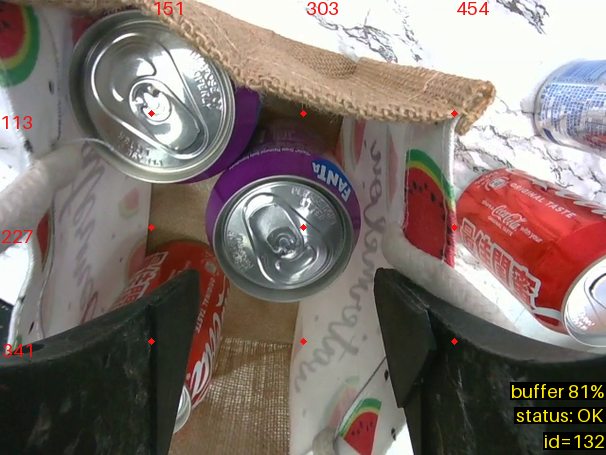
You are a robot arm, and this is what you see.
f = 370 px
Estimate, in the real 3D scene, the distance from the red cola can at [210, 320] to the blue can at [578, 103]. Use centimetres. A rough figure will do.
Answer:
24
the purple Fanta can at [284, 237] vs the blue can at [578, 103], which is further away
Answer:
blue can
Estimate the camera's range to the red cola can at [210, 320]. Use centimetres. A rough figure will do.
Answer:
21
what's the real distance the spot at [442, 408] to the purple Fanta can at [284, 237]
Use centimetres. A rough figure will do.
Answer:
8
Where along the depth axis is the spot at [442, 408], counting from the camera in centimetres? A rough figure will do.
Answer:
8
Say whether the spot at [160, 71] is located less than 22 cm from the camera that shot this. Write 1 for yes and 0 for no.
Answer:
1
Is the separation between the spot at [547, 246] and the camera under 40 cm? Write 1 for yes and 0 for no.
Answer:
1
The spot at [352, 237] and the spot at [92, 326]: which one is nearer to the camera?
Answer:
spot at [92, 326]
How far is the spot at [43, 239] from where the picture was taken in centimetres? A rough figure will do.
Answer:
13
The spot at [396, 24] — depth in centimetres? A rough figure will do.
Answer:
22
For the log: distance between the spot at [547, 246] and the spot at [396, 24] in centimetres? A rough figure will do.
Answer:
15
